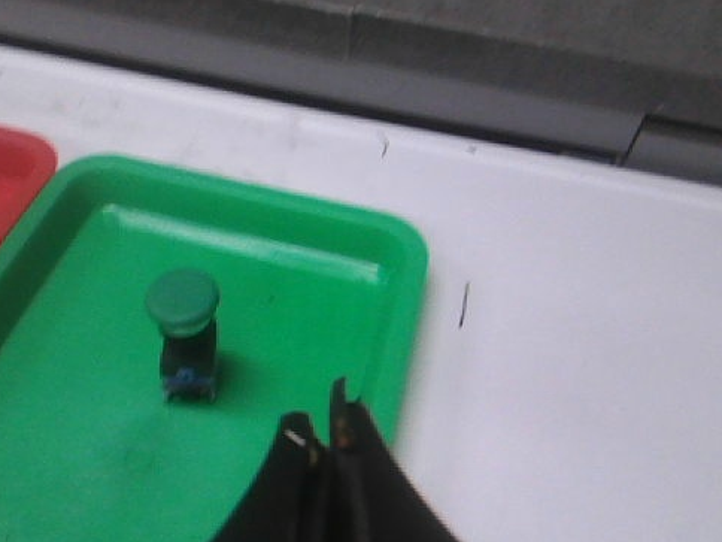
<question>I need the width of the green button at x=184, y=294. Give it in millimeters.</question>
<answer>About 37 millimeters, judging by the image.</answer>
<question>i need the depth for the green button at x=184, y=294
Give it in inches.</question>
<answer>About 15 inches from the camera.</answer>
